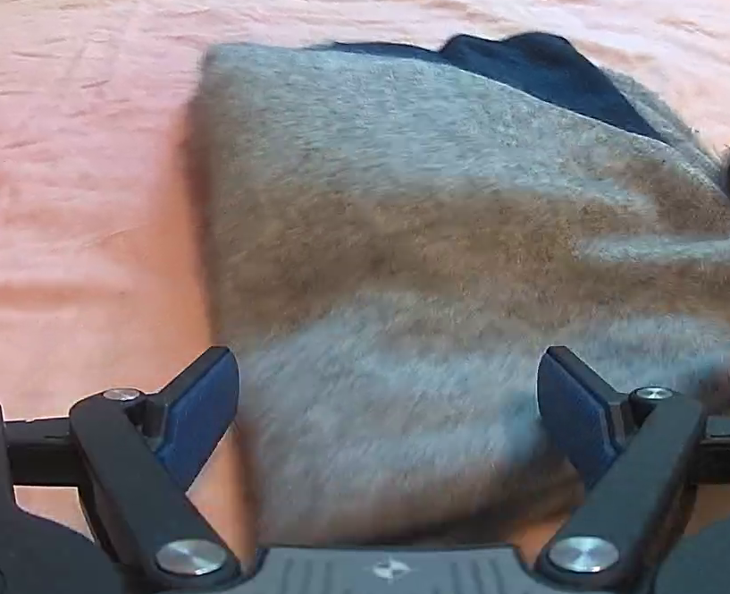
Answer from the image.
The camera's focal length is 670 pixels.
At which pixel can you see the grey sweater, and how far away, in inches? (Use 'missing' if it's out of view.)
471,249, 7.4 inches
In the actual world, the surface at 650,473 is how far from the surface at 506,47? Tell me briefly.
Roughly 11.1 inches.
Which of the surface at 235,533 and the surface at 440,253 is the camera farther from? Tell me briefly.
The surface at 440,253 is further away.
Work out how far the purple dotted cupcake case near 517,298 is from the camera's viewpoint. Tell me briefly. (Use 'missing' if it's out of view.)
missing
